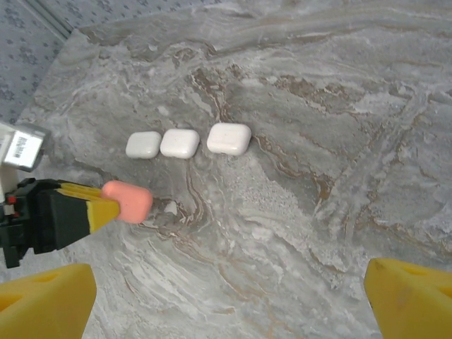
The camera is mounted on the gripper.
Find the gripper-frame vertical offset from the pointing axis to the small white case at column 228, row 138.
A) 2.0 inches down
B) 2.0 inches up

A)

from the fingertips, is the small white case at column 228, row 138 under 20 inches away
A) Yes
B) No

A)

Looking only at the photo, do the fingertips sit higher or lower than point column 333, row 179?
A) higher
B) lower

B)

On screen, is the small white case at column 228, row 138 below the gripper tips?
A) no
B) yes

A)

